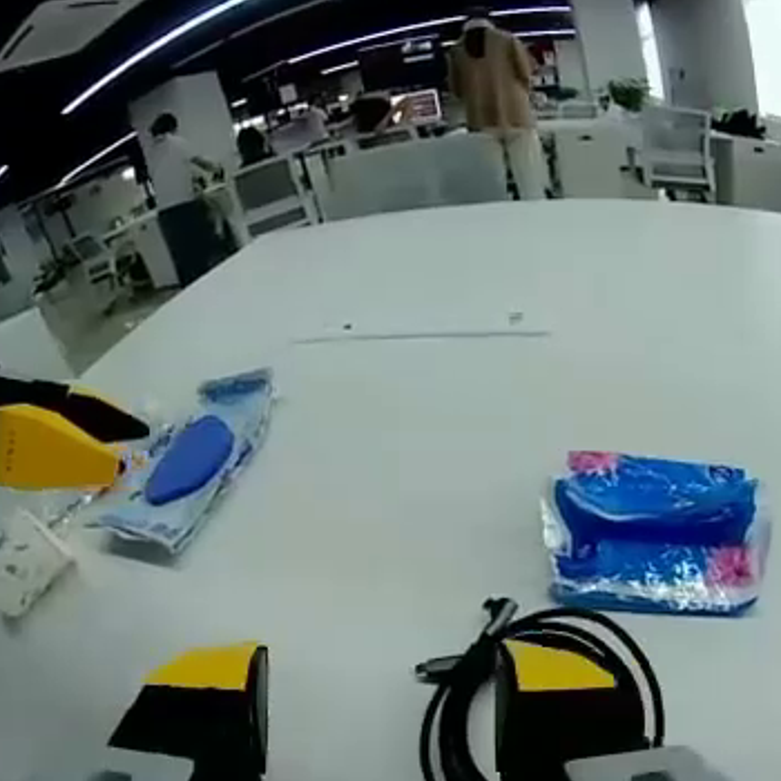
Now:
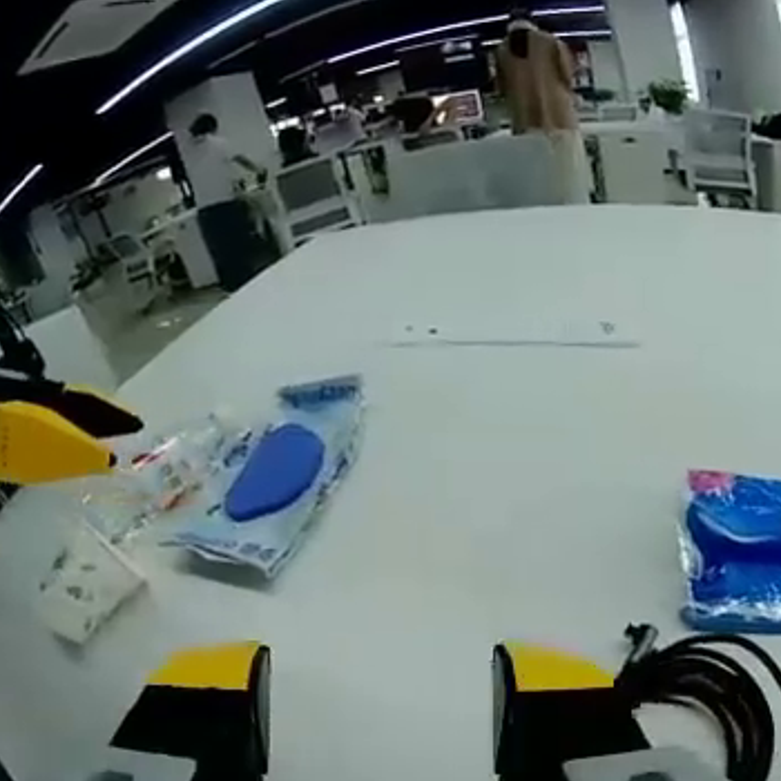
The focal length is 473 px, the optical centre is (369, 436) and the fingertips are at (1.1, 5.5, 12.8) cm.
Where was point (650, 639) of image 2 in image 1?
[508, 612]
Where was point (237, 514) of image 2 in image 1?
[154, 499]
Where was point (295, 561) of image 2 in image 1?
[199, 539]
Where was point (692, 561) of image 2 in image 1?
[559, 538]
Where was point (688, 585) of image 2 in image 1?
[553, 562]
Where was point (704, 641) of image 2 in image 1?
[557, 615]
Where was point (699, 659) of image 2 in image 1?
[555, 633]
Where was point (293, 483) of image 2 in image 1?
[203, 469]
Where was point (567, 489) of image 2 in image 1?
[449, 472]
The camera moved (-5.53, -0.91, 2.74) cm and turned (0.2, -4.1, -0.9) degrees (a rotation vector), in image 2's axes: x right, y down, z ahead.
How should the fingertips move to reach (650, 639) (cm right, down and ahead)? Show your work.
In image 1: (508, 612)
Lens distortion: too large to triangulate
Estimated depth ≈ 19.1 cm
Right of the camera ≈ 14.1 cm
Down from the camera ≈ 10.2 cm
From the fingertips = (right, down, depth) - fingertips = (14.1, 10.2, 19.1) - (1.1, 5.5, 12.8) = (13.0, 4.7, 6.3) cm
Between the fingers? no
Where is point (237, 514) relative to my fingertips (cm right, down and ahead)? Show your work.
In image 1: (154, 499)
Lens distortion: too large to triangulate
Estimated depth ≈ 36.7 cm
Right of the camera ≈ -10.7 cm
Down from the camera ≈ 6.3 cm
From the fingertips = (right, down, depth) - fingertips = (-10.7, 6.3, 36.7) - (1.1, 5.5, 12.8) = (-11.8, 0.8, 23.9) cm
Between the fingers? no
